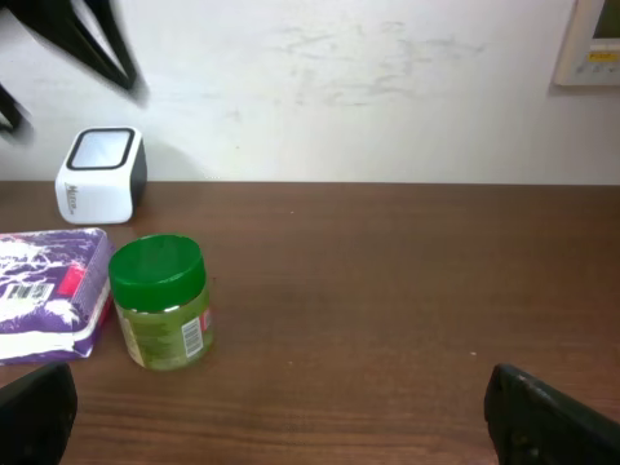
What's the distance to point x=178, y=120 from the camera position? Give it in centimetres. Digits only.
58.0
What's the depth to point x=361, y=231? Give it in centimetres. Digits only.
50.4
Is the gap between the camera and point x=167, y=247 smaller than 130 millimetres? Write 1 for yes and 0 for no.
0
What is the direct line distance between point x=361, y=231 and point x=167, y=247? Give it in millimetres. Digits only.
262
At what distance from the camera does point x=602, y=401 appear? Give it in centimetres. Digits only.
30.5
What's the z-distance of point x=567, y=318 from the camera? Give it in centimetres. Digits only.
38.1
